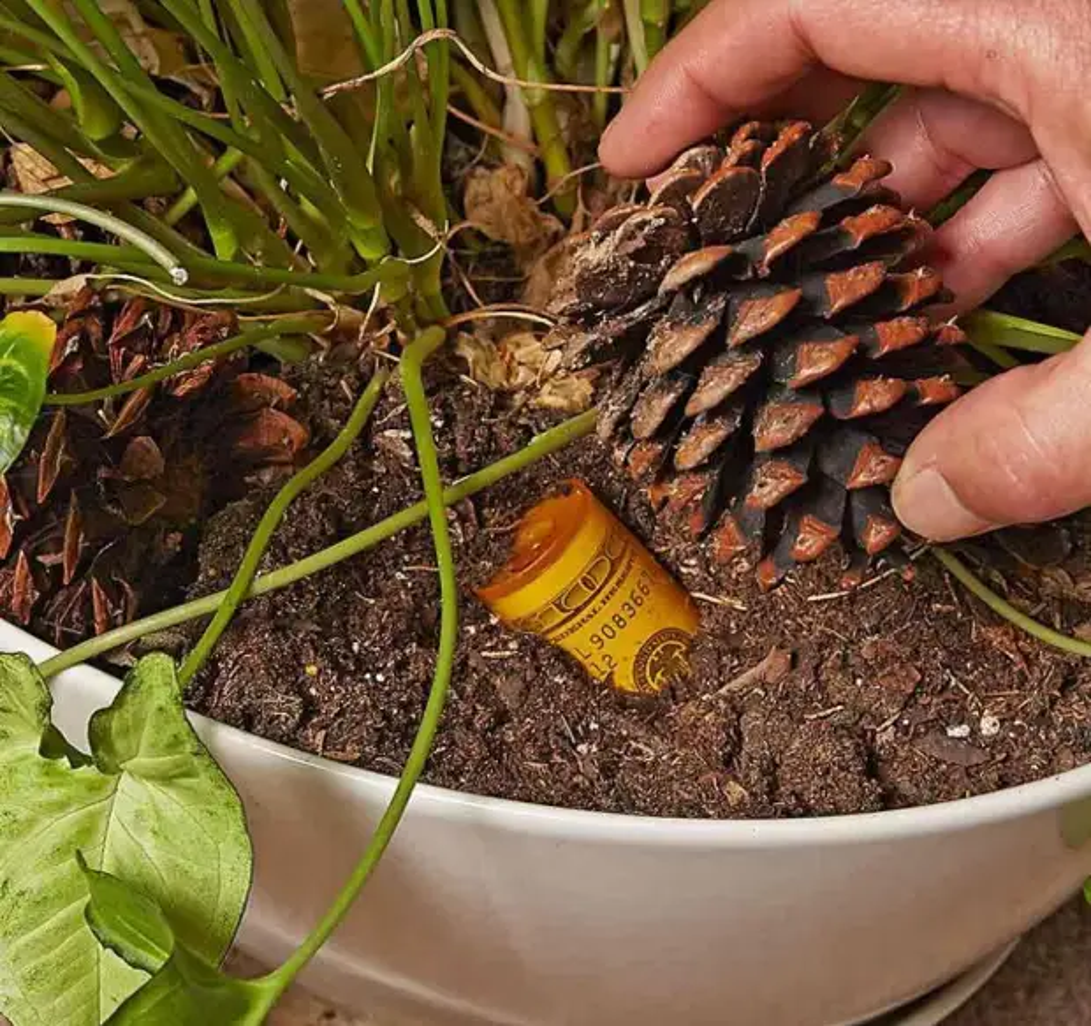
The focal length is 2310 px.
I'd like the distance from the camera to the spot at pixel (565, 549). Measure in inches. Return JSON. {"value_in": 17.3}
Q: distance between the large pine cone seen at (761, 344) and the green plant stem seen at (437, 681) in inches? Return JSON. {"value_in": 3.2}
What's the distance to the spot at pixel (53, 535) from the camera position in inches? Return JSON. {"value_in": 17.6}
Depth estimate for the large pine cone seen at (761, 344), please. Measure in inches. Return JSON. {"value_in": 16.0}
How far is the spot at pixel (565, 549) located from the spot at pixel (53, 535) in inches? Return JSON. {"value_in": 3.9}
Find the distance between the green plant stem seen at (437, 681) and the camera. Measure in inches. Return JSON. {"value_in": 15.6}
How far away does the spot at pixel (541, 275) sit from the point where this was shot in inches? Return JSON. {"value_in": 19.7}
